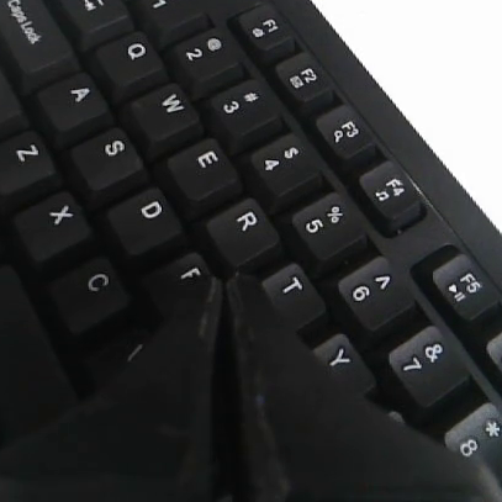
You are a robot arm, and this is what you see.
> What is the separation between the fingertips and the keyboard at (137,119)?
Approximately 6.5 cm.
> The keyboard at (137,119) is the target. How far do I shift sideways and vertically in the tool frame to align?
2.1 cm left and 3.4 cm up.
